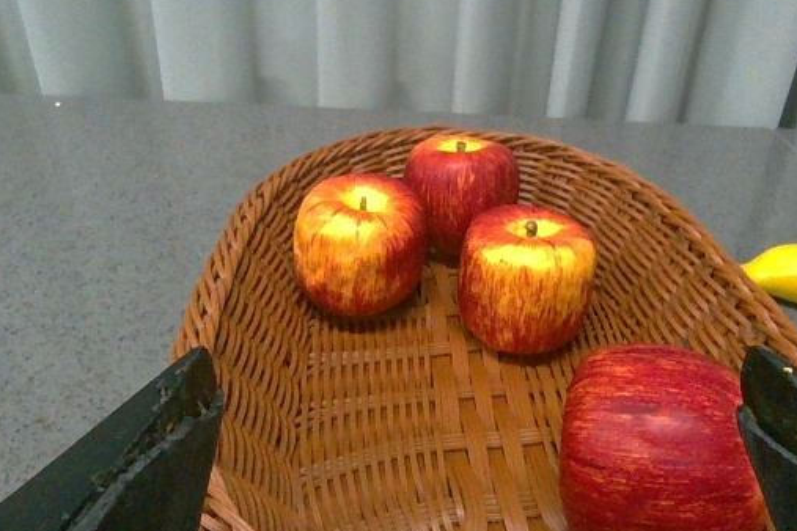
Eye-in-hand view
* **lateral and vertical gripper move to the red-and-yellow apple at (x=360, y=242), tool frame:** 1 inch left, then 3 inches down.
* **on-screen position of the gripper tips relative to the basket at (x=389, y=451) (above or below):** Above.
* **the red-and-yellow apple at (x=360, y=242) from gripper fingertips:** 8 inches.
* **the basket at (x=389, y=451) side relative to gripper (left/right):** Left.
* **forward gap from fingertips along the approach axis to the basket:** 4 inches.
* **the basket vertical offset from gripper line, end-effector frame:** 5 inches down.
